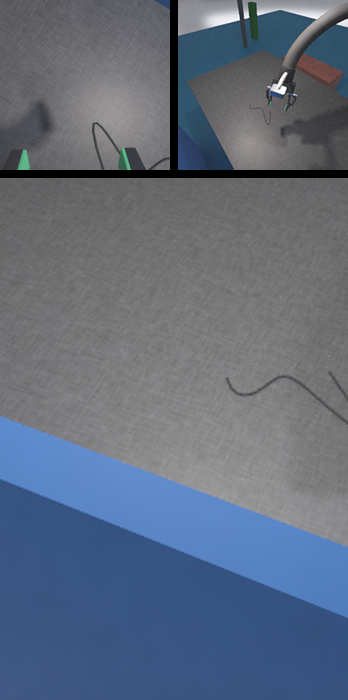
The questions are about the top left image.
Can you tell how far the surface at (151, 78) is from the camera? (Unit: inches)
I'd say 13.1 in.
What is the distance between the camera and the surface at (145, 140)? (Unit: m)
Looks like 0.325 m.
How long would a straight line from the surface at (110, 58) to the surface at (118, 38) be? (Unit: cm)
It comes to 3.9 cm.
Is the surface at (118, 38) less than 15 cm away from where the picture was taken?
no
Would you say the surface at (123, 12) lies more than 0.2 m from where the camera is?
yes
